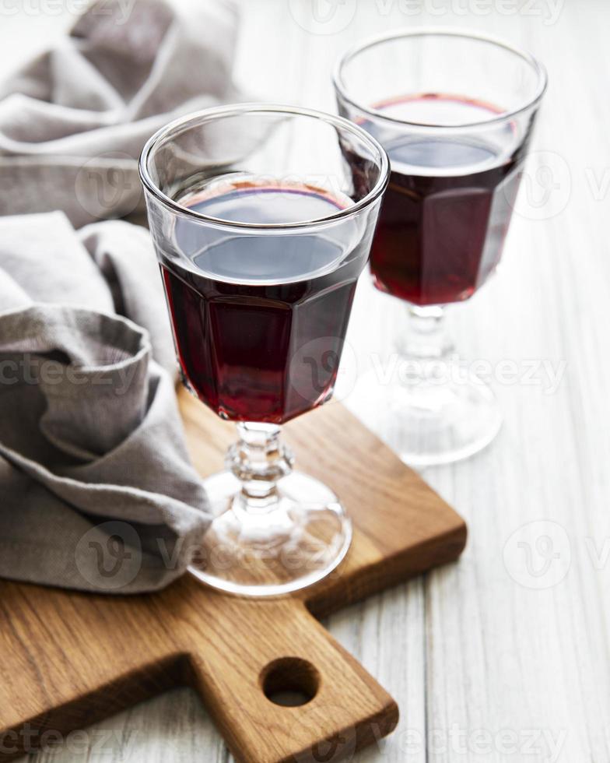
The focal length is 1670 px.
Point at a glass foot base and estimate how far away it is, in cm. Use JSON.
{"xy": [271, 536], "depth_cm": 59.1}
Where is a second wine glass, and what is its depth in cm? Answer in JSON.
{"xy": [439, 212], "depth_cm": 59.4}
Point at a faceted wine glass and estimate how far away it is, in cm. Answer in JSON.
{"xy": [264, 314], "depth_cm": 51.8}
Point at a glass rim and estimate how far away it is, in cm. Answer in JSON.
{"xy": [262, 110], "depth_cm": 54.7}
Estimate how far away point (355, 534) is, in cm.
58.9
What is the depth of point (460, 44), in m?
0.64
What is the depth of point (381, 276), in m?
0.62
